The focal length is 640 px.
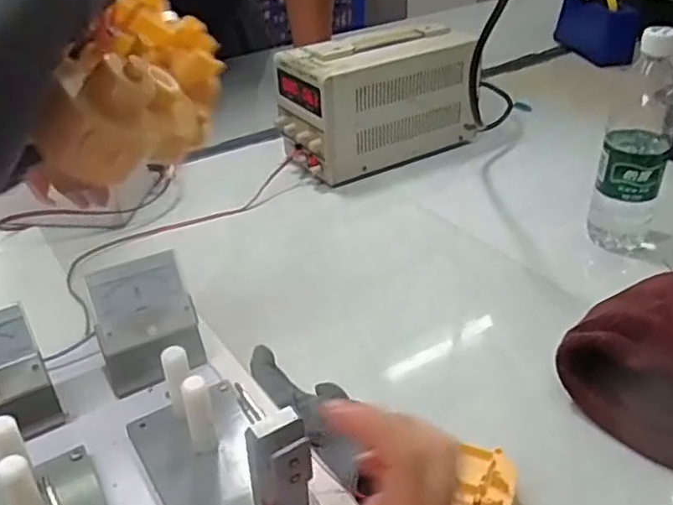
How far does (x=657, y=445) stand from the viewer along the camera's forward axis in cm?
46.6

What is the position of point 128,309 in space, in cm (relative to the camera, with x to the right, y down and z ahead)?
(-14.0, 3.9, 43.3)

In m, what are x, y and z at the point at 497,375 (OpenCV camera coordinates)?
(0.138, 0.105, 0.548)

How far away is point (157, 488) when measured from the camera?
14.63 inches

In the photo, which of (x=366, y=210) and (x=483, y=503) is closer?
(x=483, y=503)

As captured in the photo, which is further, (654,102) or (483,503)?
(654,102)

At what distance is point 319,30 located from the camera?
1086mm

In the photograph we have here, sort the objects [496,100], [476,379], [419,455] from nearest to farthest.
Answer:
[419,455]
[476,379]
[496,100]

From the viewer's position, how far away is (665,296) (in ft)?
1.720

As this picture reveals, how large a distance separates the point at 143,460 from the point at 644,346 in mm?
369

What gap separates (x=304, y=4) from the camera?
1.062 m

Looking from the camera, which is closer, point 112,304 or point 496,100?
point 112,304

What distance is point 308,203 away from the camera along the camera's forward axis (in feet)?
2.626

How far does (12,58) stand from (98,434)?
12.73 inches

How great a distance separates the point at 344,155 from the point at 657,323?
1.442 feet

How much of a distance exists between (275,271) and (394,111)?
0.295m

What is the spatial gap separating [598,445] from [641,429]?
3.3 centimetres

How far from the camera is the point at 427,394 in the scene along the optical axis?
1.746 ft

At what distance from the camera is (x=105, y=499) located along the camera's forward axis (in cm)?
36.8

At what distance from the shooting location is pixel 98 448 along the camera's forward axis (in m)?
0.403

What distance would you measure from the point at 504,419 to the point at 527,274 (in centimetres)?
19.9

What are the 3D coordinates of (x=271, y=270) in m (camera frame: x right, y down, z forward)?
(-0.069, 0.019, 0.683)

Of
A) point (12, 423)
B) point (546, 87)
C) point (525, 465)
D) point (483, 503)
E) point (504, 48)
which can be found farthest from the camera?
point (504, 48)
